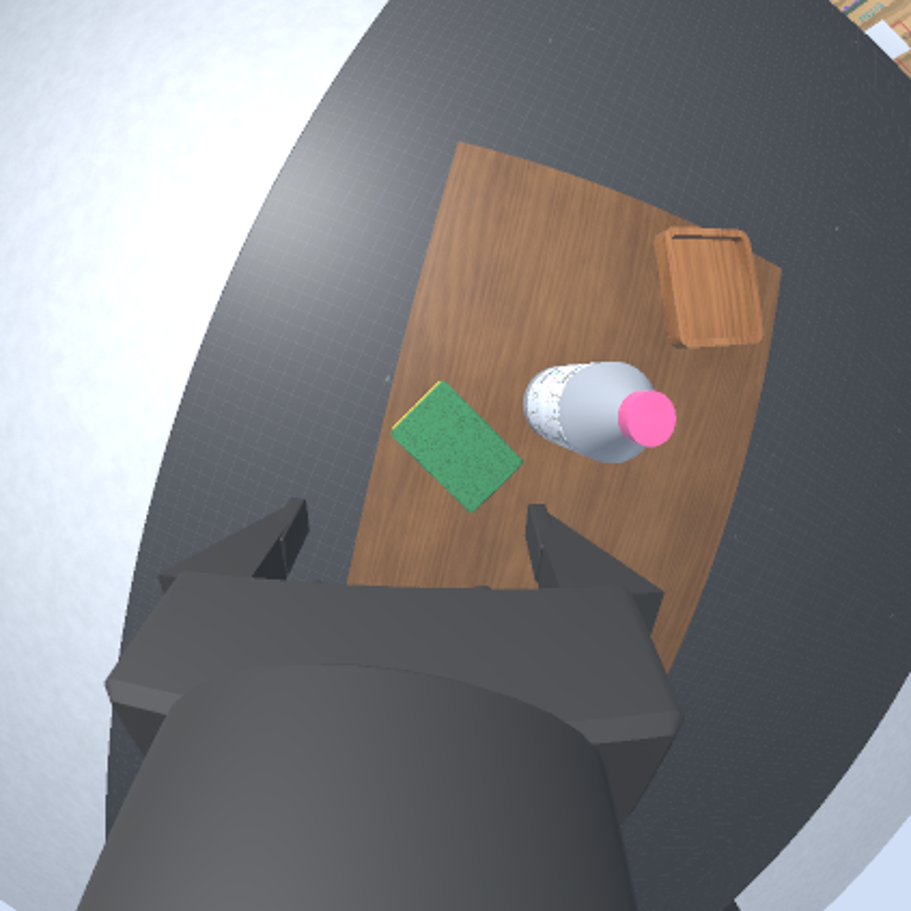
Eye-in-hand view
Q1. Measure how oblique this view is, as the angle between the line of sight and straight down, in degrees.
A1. 10°

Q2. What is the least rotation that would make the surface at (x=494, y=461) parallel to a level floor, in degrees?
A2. 0°

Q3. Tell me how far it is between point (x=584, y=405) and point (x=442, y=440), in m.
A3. 0.13 m

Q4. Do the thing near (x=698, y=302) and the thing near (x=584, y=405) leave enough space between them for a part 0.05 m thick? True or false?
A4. true

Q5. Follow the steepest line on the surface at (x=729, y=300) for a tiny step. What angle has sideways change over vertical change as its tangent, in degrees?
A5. 90°

